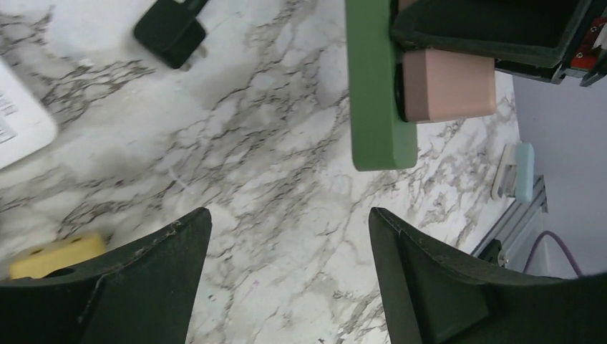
Decreasing the gripper's distance from the strip requires a lateral move to the right.
To come in line with the gripper, the pink plug has to travel across the image to the left.
